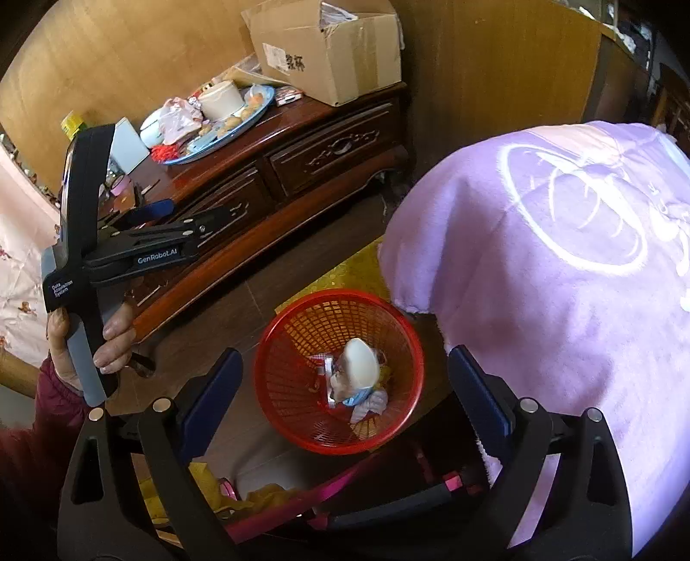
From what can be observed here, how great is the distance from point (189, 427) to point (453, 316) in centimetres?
24.8

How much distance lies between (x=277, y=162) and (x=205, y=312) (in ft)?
1.815

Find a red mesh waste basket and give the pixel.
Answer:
(297, 388)

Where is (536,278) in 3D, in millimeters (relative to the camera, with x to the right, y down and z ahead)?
(132, 2, 150)

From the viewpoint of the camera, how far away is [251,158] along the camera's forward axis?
1.503 feet

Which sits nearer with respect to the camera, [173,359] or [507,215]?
[507,215]

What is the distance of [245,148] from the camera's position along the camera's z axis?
0.434m

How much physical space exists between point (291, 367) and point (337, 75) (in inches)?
20.65

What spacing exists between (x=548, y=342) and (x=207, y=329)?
84.8 centimetres

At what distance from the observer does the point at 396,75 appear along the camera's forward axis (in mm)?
449

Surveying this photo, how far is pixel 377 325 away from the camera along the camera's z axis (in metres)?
0.386

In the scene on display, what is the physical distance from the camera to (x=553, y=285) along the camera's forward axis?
0.456 ft

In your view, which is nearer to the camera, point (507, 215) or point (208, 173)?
point (507, 215)

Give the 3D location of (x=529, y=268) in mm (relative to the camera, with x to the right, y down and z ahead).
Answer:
(129, -5, 155)

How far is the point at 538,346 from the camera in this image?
148mm

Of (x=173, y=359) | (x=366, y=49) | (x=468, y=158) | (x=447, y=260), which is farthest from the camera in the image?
(x=173, y=359)

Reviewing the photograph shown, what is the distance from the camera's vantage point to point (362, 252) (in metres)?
0.590

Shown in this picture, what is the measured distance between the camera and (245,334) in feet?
2.365
